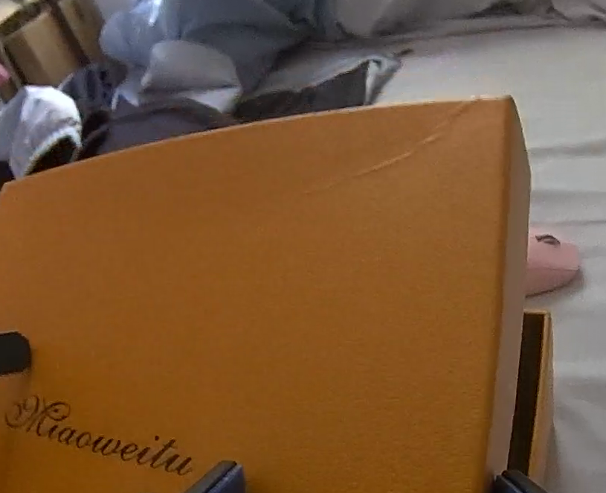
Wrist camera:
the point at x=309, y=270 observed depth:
15.1 cm
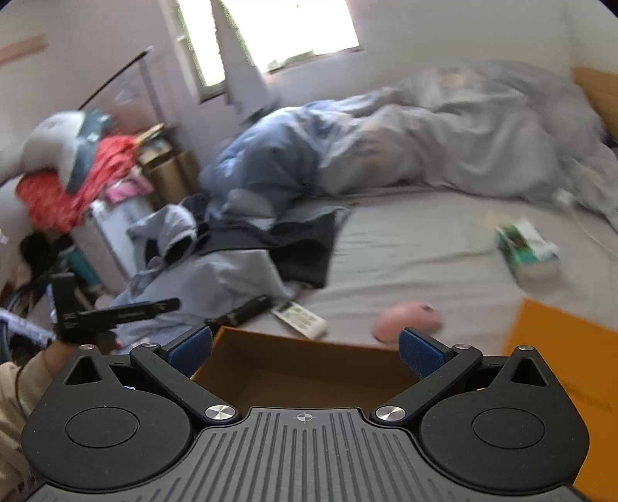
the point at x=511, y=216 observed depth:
60.1 cm
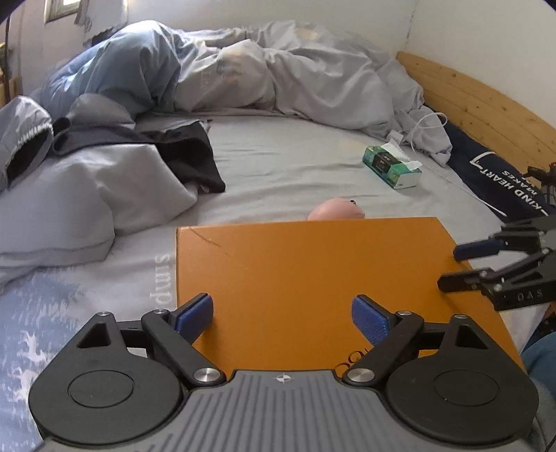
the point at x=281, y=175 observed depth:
50.6 cm
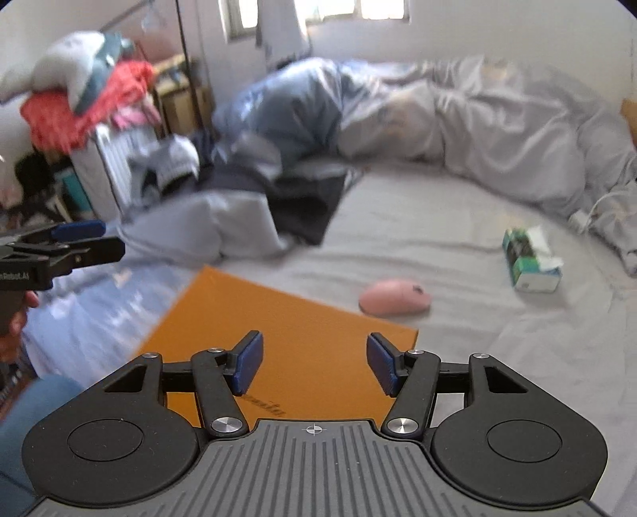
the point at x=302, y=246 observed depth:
60.6 cm
